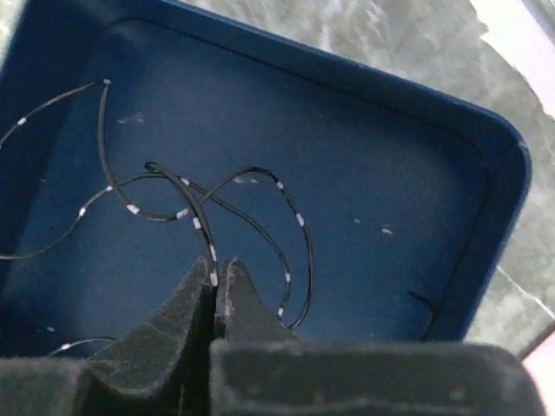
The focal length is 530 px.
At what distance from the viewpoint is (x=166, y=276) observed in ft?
0.770

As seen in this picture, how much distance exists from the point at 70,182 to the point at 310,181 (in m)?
0.111

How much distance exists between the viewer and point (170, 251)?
0.770 feet

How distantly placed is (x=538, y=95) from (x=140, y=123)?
0.551ft

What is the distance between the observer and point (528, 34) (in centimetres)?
22.0

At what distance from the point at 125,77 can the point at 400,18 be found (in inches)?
4.84

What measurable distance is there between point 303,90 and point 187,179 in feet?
0.208

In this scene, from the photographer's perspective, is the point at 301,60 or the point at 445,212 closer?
the point at 301,60

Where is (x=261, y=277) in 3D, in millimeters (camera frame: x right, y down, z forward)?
(-7, 30, 230)

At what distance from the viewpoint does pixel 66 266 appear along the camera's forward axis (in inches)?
9.48

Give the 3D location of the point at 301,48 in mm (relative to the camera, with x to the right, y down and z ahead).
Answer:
(8, -55, 184)

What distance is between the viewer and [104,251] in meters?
0.238

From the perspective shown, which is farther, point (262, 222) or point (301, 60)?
point (262, 222)

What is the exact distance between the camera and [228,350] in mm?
35

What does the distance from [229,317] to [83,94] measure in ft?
0.587

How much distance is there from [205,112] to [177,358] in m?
0.168

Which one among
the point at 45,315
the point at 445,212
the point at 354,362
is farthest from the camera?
the point at 45,315

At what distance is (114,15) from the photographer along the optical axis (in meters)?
0.227

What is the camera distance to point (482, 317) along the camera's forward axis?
21.9 centimetres

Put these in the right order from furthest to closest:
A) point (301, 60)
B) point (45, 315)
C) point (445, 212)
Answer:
point (45, 315) → point (445, 212) → point (301, 60)

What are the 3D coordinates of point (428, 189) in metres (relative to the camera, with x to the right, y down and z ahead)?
(0.061, -0.007, 0.220)

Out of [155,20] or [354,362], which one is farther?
[155,20]

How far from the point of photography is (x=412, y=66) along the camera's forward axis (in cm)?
22.3
